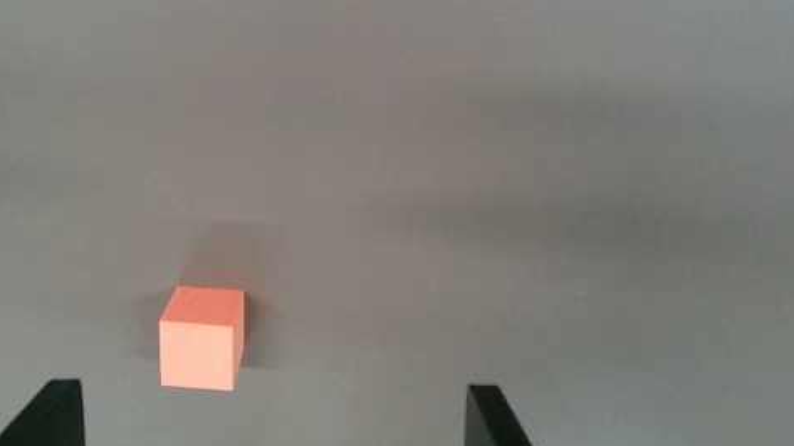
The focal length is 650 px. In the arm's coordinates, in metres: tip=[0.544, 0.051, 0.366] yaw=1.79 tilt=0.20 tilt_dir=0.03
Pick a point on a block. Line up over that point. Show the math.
Block: pixel (202, 326)
Going straight down, the gripper lands at: (321, 93)
Offset right in the picture ≈ -0.097 m
Offset up in the picture ≈ -0.180 m
Picture right, in the arm's axes = (cos(yaw), sin(yaw)) = (cos(1.79), sin(1.79)) = (-0.217, 0.976)
Picture up, in the arm's axes = (-sin(yaw), cos(yaw)) = (-0.976, -0.217)
Move = offset right × picture right + offset up × picture up = -0.097 × (-0.217, 0.976) + (-0.180) × (-0.976, -0.217) = (0.197, -0.056) m
New position = tip + move = (0.544, 0.051) + (0.197, -0.056) = (0.741, -0.005) m
Length of the move = √(0.197² + (-0.056)²) = 0.205 m
Lined up already (within 0.02 m)? 0.205 ≥ 0.02, so no
